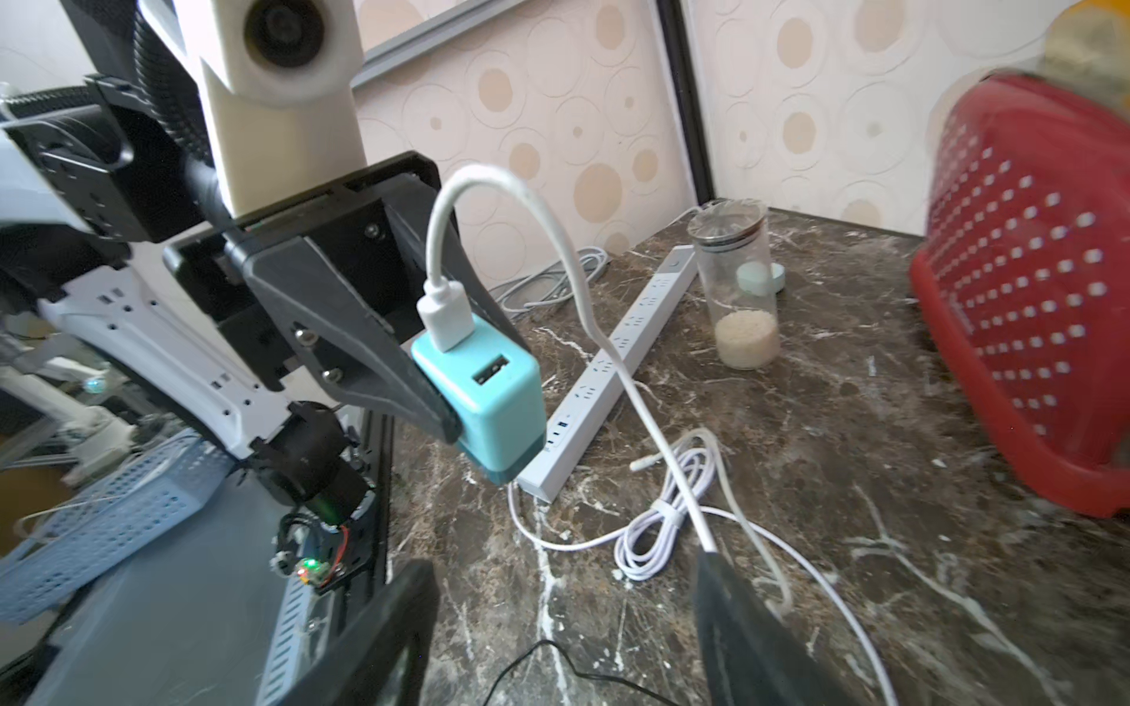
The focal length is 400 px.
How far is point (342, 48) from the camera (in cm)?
10.7
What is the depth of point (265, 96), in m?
0.101
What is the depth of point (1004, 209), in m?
0.246
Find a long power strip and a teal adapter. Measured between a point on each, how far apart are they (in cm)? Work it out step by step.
Long power strip: pixel (578, 418), depth ≈ 43.3 cm
Teal adapter: pixel (484, 373), depth ≈ 12.0 cm
Difference in the image plane ≈ 7.4 cm
Depth difference = 43.3 - 12.0 = 31.3 cm
Distance = √(difference in the image plane² + depth difference²) = √(7.4² + 31.3²) = 32.2 cm
